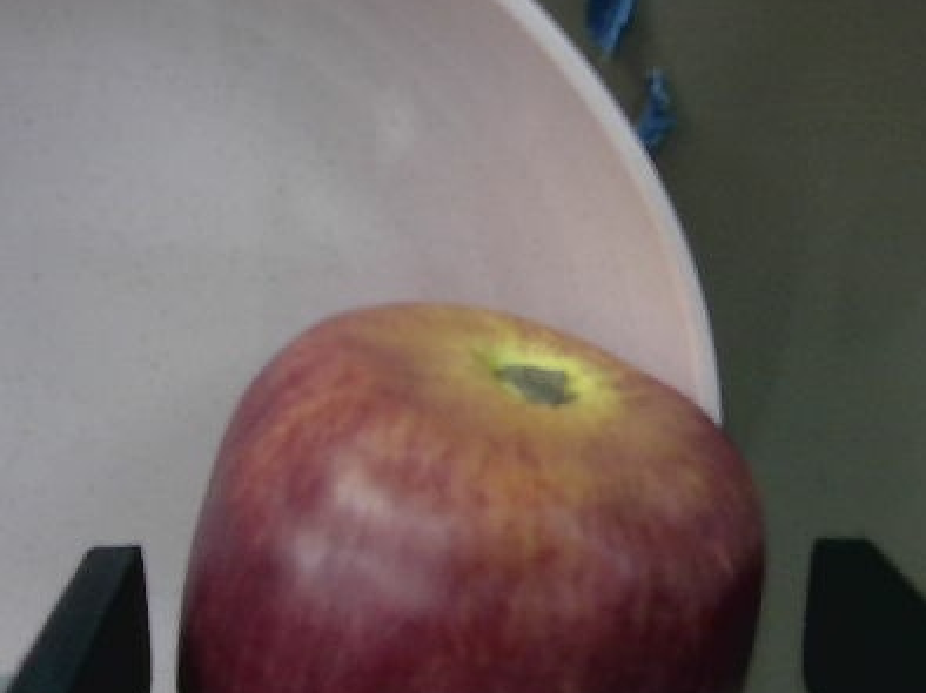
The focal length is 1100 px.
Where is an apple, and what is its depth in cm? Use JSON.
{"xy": [473, 590], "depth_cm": 10.6}
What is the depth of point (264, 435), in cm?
12.3
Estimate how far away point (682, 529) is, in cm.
11.3
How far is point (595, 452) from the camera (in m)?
0.116
